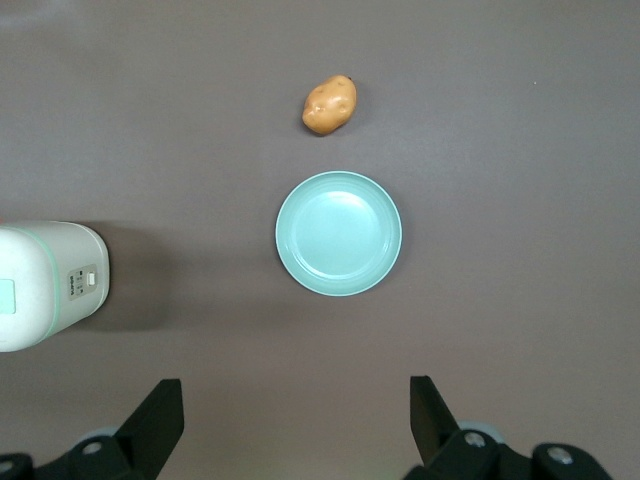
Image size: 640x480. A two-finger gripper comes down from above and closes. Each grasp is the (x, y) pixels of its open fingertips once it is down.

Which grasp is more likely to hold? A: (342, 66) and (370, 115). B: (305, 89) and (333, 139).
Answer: B

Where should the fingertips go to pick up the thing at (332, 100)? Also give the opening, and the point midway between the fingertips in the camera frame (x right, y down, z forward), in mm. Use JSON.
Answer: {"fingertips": [[315, 83], [345, 131]], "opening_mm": 85, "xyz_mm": [9, -204, 588]}

